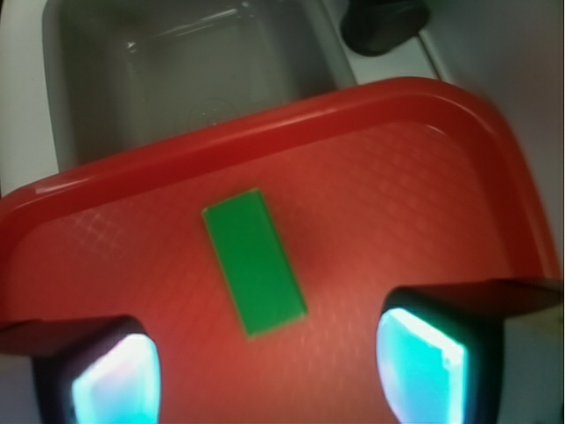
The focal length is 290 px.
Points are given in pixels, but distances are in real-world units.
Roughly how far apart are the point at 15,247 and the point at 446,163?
0.231 m

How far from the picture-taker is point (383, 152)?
0.145m

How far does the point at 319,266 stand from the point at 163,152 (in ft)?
0.299

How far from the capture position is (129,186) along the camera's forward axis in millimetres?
143

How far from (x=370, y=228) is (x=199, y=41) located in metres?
0.159

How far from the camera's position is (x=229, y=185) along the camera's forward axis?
14.6cm

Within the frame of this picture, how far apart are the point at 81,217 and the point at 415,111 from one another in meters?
0.178

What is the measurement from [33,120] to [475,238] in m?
0.248

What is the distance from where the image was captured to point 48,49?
0.161 m

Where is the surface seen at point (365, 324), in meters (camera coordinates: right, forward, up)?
(0.046, 0.136, -0.051)

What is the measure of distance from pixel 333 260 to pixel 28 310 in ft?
0.528

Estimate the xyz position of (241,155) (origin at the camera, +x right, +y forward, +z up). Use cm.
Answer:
(-1.3, 14.3, 3.0)

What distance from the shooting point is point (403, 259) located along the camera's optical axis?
13.9cm

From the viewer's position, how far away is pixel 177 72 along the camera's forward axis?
186 mm

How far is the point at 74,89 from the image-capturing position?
0.534 feet

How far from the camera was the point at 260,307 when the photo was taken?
12.9 centimetres

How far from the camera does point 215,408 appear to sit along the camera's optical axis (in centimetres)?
13.5

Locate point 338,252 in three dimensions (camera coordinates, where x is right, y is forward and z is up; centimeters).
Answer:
(3.4, 14.1, -1.7)
